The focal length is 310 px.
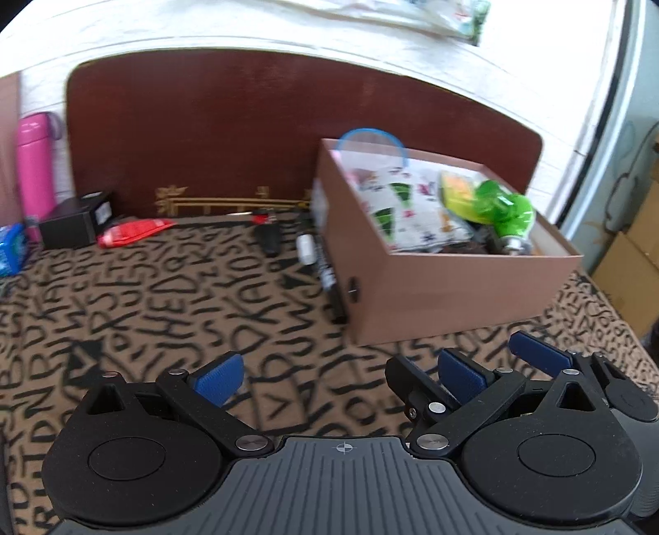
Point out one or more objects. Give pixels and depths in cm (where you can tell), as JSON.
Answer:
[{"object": "red packet", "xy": [132, 231], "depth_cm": 33.9}, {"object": "blue-rimmed clear lid", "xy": [370, 137]}, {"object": "black marker", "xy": [326, 273], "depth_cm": 35.1}, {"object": "black box", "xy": [75, 222]}, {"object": "yellow packet", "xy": [456, 188], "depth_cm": 38.7}, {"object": "green bottle-shaped gadget", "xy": [506, 210], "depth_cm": 32.2}]

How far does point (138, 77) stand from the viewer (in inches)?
10.74

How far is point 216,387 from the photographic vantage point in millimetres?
106

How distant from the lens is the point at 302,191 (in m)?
0.456

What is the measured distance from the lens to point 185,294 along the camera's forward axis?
293 millimetres

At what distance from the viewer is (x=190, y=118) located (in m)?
0.337

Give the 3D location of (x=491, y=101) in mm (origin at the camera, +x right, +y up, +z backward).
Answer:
(281, 336, -459)

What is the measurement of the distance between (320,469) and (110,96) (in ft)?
1.561

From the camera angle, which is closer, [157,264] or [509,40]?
[157,264]

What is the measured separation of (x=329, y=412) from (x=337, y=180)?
0.241m

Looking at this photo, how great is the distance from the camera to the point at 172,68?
0.284 metres

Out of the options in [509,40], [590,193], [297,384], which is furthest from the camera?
[590,193]

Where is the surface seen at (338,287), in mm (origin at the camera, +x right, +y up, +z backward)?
(-4, -9, -340)

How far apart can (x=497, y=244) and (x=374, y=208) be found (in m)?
0.164

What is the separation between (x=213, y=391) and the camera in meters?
0.103

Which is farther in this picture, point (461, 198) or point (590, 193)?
point (590, 193)

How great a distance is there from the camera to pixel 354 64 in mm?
347
